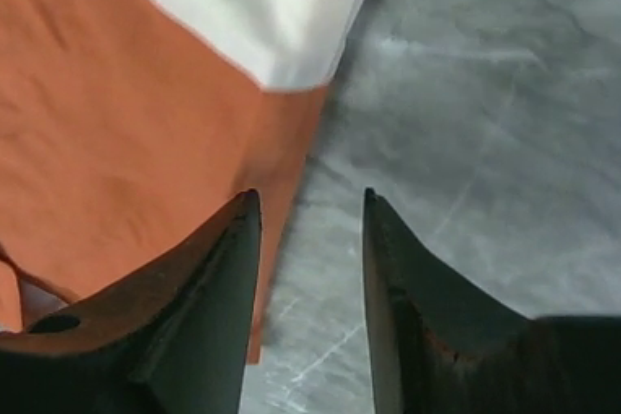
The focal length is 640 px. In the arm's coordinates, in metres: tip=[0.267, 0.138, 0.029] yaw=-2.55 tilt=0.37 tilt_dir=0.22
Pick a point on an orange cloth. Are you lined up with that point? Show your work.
Orange cloth: at (10, 119)
Where the gripper would land: (338, 149)
Error right in the picture ≈ -0.105 m
Error up in the picture ≈ -0.016 m, after correcting for the viewing angle (in raw pixels, the point is above the landing spot)
Picture right, in the arm's axes = (cos(yaw), sin(yaw)) = (cos(-2.55), sin(-2.55)) = (-0.830, -0.558)
Picture up, in the arm's axes = (-sin(yaw), cos(yaw)) = (0.558, -0.830)
Move = error right × picture right + error up × picture up = -0.105 × (-0.830, -0.558) + (-0.016) × (0.558, -0.830) = (0.078, 0.072) m
New position = tip + move = (0.267, 0.138) + (0.078, 0.072) = (0.345, 0.210) m
Length of the move = √(0.078² + 0.072²) = 0.106 m
Lined up (within 0.02 m)? 0.106 ≥ 0.02, so no
